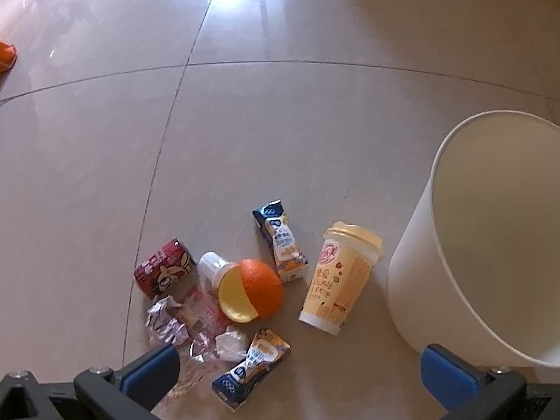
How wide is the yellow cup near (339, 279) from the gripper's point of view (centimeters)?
6.7 cm
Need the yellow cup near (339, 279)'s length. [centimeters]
14.0 cm
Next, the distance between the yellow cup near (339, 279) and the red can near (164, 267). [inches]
9.4 in
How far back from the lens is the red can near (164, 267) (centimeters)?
50.1 cm
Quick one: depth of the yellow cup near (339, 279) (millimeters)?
457 mm
